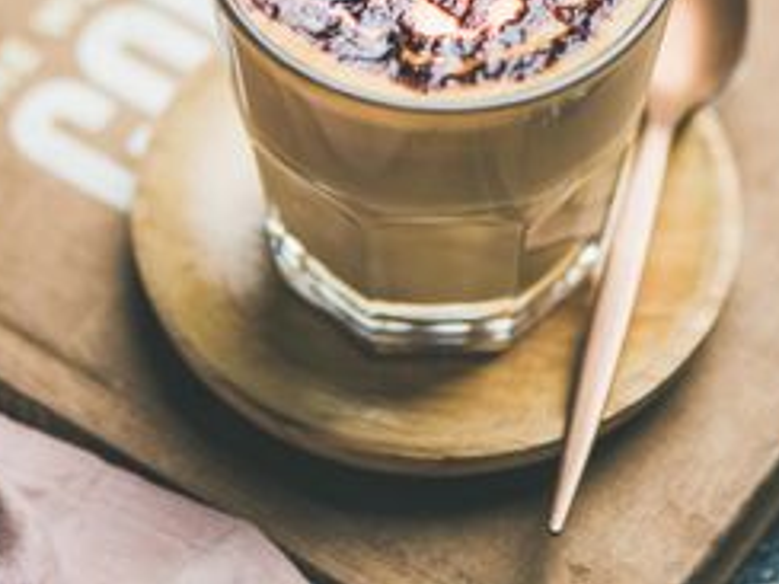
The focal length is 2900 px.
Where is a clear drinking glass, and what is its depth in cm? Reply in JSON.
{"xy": [435, 157], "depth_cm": 49.3}
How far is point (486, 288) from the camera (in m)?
0.538
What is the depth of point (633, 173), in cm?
55.9
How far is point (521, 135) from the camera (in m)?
0.493
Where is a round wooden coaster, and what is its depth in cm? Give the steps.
Pixel: (371, 387)
Opposite edges: (148, 285), (703, 336)
Size in the image = √((703 - 148)² + (336 - 285)²) = 557 px
True size ≈ 10.3 cm
Distance from the camera = focal length · true size / size in the image = 2900 · 10.3 / 557 = 53.6 cm
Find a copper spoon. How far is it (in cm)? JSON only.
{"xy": [640, 199], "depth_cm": 55.3}
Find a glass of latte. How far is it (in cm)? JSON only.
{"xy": [442, 23], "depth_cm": 49.6}
